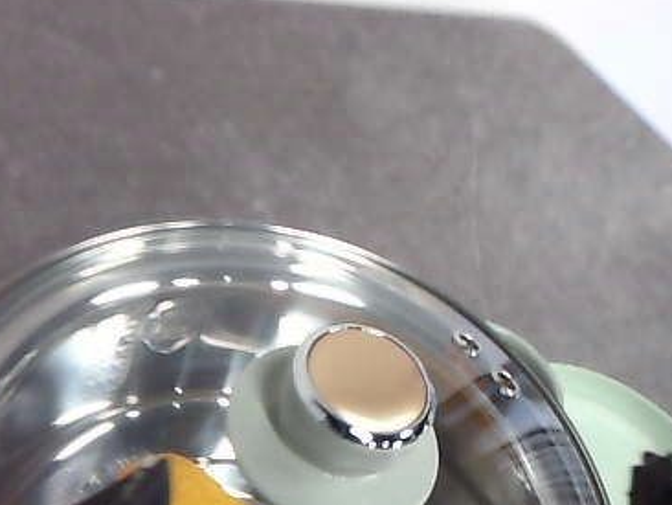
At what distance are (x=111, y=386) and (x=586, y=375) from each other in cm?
33.9

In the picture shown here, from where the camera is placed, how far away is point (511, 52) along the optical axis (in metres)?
0.956

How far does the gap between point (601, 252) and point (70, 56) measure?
1.484 ft

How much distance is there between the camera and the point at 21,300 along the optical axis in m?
0.292

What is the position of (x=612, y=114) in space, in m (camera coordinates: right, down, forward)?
(0.311, -0.155, 0.933)

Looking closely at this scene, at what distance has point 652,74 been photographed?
4.047ft

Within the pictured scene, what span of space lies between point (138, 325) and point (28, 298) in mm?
48

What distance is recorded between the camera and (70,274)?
30.8cm

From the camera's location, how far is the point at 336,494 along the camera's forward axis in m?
0.238

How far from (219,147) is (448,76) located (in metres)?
0.317

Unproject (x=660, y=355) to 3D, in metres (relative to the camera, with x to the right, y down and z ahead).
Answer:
(0.255, 0.080, 0.635)

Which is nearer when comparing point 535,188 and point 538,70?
point 535,188

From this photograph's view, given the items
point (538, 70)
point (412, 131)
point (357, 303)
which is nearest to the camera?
point (357, 303)

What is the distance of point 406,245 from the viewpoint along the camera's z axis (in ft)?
2.040

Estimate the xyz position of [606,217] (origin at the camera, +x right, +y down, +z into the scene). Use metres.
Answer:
(0.251, -0.033, 0.760)

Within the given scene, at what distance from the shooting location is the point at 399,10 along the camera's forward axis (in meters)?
0.929

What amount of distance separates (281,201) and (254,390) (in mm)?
362

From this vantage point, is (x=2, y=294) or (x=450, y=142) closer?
(x=2, y=294)

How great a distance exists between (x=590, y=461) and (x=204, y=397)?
16.7 centimetres

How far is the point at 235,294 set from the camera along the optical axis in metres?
0.354

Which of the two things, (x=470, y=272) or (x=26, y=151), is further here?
(x=470, y=272)

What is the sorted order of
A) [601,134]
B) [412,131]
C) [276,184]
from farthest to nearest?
[601,134] > [412,131] > [276,184]

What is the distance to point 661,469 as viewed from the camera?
0.119 meters
